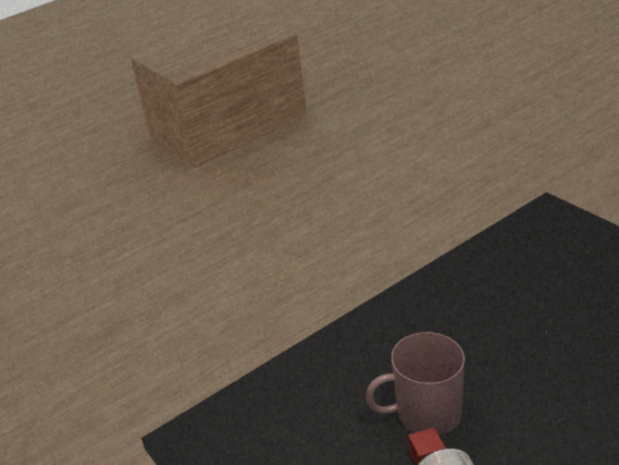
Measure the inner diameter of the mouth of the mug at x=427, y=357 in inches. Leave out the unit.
3.6
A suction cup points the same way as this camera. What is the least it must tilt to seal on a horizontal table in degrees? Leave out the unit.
54
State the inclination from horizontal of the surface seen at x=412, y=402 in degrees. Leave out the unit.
88
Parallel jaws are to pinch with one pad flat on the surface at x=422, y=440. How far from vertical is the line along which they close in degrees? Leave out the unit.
0
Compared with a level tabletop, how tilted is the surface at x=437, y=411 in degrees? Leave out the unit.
88
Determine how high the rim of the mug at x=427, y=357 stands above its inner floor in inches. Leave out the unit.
3.8
